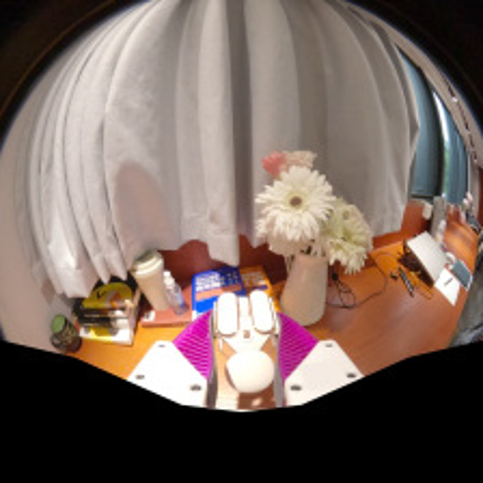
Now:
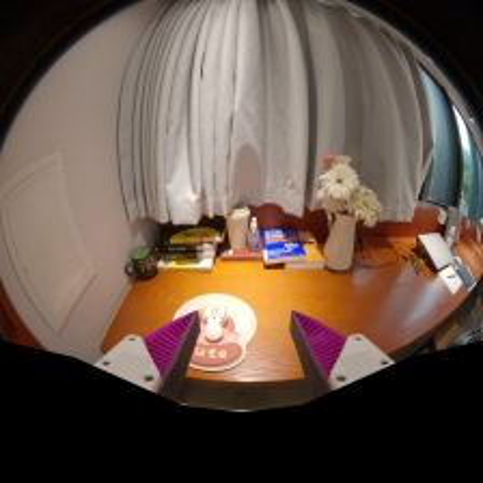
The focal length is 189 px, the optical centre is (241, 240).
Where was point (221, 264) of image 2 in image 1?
[143, 332]
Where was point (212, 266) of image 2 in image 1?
[131, 337]
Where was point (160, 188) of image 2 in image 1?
[42, 251]
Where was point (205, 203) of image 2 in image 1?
[93, 266]
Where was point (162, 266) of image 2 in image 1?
[84, 335]
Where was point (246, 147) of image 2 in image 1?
[129, 167]
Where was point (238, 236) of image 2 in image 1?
[155, 295]
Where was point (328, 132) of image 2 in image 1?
[271, 115]
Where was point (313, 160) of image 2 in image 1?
[250, 166]
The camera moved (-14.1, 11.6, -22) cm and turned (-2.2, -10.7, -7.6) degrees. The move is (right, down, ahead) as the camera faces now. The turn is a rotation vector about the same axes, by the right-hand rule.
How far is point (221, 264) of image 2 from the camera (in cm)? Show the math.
In image 1: (143, 332)
Lens distortion: too large to triangulate
Depth by eye ≈ 69.2 cm
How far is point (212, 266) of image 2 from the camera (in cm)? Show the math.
In image 1: (131, 337)
Lens distortion: too large to triangulate
Depth by eye ≈ 66.0 cm
